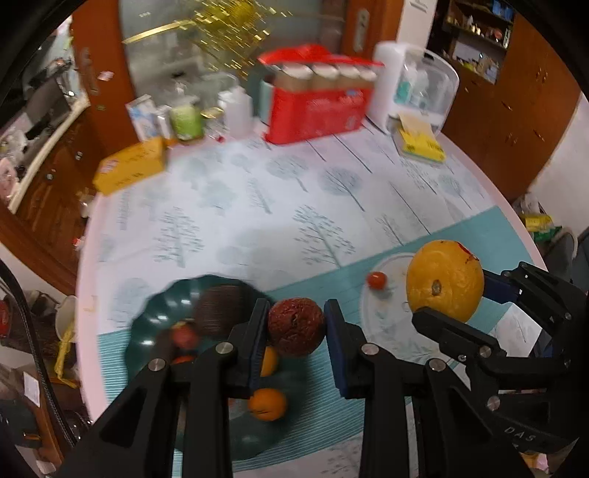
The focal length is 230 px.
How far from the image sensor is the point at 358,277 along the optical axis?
0.324m

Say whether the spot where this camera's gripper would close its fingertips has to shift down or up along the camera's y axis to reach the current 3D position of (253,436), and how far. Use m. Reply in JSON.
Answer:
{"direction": "down", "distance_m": 0.175}

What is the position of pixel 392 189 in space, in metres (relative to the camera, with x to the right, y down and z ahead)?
(0.208, -0.125, 0.433)

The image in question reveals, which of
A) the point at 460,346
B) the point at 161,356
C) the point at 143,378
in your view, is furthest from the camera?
the point at 161,356

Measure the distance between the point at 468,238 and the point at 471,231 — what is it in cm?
3.2

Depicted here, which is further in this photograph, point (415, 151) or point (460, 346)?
point (415, 151)

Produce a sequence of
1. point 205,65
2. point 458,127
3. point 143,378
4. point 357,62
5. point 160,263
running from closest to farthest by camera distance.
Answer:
point 143,378 < point 160,263 < point 357,62 < point 205,65 < point 458,127

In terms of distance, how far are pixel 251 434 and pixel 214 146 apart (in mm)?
561

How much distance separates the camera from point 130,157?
15.28 inches

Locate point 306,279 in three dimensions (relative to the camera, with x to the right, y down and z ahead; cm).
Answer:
(1.9, 4.3, 31.7)

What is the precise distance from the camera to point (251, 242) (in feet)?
1.126

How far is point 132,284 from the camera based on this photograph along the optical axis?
29.0 centimetres

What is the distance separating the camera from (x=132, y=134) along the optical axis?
437 mm

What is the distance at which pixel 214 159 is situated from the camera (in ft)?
1.482

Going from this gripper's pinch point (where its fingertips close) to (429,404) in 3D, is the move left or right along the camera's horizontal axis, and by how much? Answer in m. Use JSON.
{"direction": "right", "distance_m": 0.045}

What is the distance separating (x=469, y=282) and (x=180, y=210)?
41.8 centimetres

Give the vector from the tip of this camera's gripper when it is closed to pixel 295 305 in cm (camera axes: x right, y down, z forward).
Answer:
(0.1, -0.8, -2.3)

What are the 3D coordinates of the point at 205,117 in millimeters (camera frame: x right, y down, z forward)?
(-215, -322, 456)

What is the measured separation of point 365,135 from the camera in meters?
0.550

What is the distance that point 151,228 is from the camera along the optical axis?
0.347 m

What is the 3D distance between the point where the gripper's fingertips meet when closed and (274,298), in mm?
174

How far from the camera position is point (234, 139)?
1.631ft

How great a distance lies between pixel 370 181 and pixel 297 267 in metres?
0.257

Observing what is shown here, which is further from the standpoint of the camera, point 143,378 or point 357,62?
point 357,62

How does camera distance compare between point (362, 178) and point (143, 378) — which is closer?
point (143, 378)

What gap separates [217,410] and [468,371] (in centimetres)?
12.0

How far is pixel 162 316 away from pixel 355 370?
27.4cm
